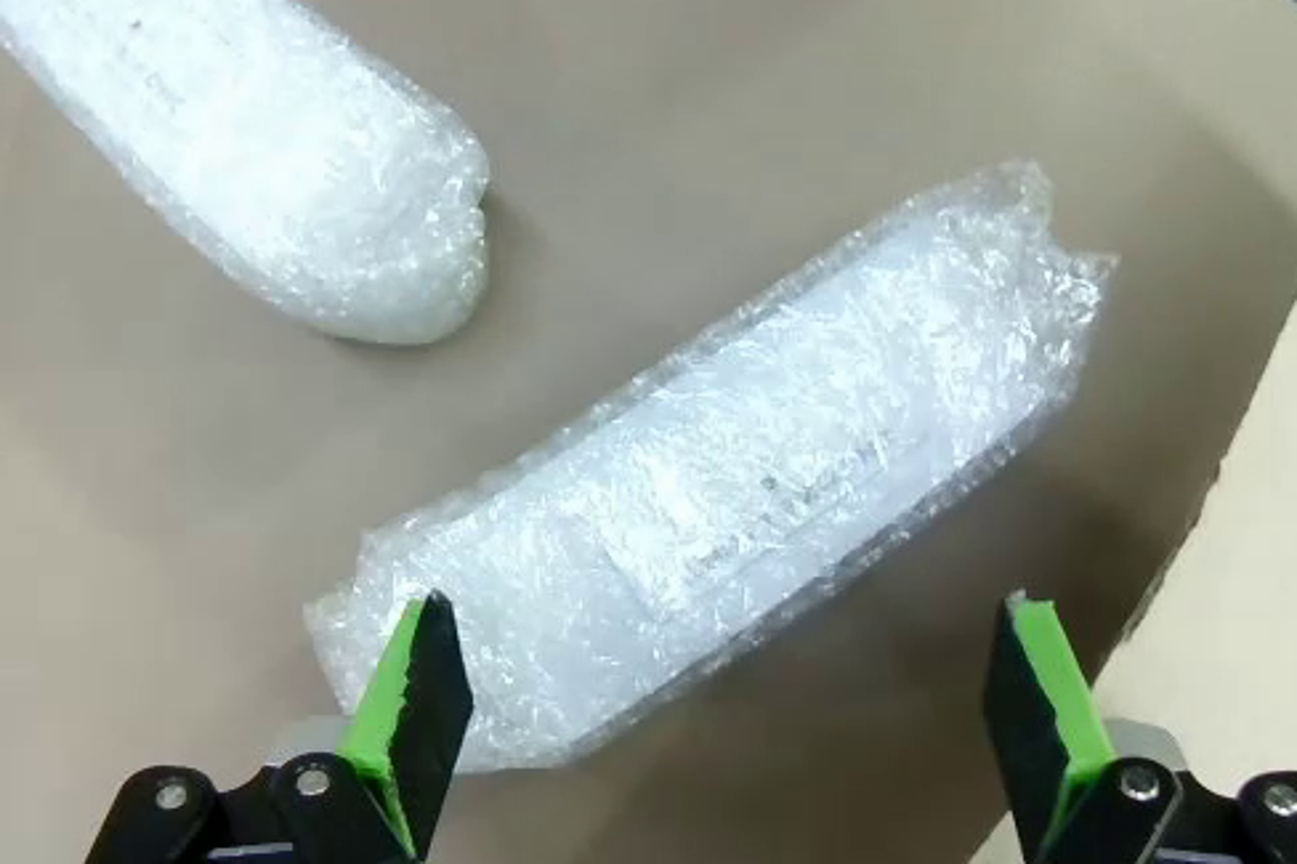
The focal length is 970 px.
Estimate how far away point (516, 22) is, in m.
0.269
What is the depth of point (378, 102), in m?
0.188
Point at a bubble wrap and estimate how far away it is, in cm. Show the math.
Position in the image: (766, 461)
Edge pixels: (654, 367), (802, 606)
Span in the image = sqrt((802 - 654)^2 + (606 - 367)^2) = 281 px
Actual span: about 5.4 cm
Distance from the camera = focal length * actual span / span in the image = 970 * 5.4 / 281 = 18.6 cm
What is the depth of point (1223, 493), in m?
0.138
